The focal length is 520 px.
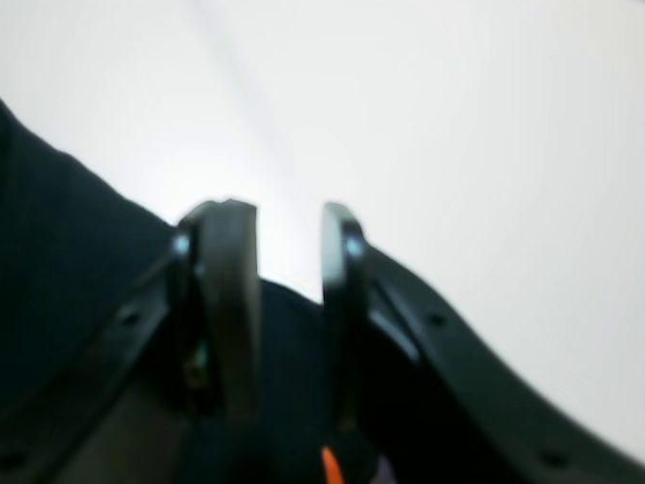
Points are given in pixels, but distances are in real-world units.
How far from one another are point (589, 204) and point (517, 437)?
0.282 metres

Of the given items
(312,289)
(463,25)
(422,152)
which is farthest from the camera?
(463,25)

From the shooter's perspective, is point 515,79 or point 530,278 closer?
point 530,278

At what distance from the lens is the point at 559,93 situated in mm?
363

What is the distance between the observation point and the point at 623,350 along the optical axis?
0.839 feet

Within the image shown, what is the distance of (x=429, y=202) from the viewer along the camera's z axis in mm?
291

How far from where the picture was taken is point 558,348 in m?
0.251

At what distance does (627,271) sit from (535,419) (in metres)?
0.257

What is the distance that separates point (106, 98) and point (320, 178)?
5.21 inches

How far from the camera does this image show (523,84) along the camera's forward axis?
36.3cm

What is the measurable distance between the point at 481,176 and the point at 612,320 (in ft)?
0.336

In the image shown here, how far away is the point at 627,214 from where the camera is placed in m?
0.309

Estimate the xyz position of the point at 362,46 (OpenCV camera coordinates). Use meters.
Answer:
(0.026, -0.129, 0.362)

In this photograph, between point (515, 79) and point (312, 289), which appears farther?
point (515, 79)

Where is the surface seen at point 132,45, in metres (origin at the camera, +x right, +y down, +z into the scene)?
(-0.119, -0.122, 0.328)

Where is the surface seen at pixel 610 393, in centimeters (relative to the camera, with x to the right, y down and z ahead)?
(13.0, 6.9, 24.1)

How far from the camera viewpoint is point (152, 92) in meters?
0.307

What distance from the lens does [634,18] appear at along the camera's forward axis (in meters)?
0.425

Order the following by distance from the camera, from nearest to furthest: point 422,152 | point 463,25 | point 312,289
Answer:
point 312,289 < point 422,152 < point 463,25

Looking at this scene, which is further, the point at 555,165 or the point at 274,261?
the point at 555,165

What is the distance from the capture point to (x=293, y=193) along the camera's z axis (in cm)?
28.1

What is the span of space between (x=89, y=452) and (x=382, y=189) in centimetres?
24.6

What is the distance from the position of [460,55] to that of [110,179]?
24.6 centimetres
